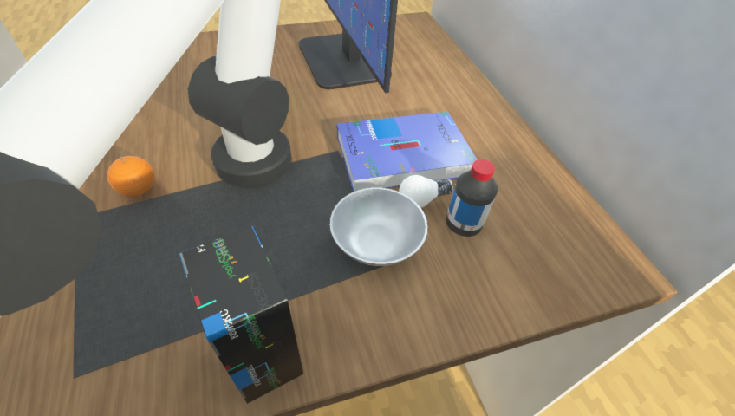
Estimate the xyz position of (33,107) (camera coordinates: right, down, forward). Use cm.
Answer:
(-22.6, -6.8, 27.3)

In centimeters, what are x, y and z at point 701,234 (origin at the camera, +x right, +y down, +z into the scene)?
(44.3, 3.5, 53.6)

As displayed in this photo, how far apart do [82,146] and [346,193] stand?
40.5cm

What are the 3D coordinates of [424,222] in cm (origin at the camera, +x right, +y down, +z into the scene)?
(8.1, 2.0, 57.3)

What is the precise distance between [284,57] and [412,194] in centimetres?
52.9

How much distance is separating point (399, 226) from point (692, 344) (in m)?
1.54

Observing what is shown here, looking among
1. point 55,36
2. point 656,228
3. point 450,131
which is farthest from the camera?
point 450,131

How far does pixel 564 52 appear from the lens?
2.303ft

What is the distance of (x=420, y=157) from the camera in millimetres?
681

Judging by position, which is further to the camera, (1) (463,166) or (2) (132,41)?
(1) (463,166)

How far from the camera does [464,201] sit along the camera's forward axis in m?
0.56

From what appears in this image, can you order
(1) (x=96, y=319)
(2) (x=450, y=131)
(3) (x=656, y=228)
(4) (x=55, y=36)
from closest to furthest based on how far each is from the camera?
(4) (x=55, y=36), (1) (x=96, y=319), (3) (x=656, y=228), (2) (x=450, y=131)

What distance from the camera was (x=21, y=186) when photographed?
239 mm

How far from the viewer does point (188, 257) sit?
1.172 ft

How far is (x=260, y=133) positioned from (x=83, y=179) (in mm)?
305

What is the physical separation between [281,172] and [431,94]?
15.26 inches

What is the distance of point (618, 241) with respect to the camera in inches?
24.44

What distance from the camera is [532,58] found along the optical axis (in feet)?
2.57

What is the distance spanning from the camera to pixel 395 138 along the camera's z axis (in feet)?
2.33

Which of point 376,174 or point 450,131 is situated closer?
point 376,174

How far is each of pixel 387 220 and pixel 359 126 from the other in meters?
0.20

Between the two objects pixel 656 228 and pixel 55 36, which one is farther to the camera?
pixel 656 228

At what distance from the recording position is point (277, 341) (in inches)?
14.88
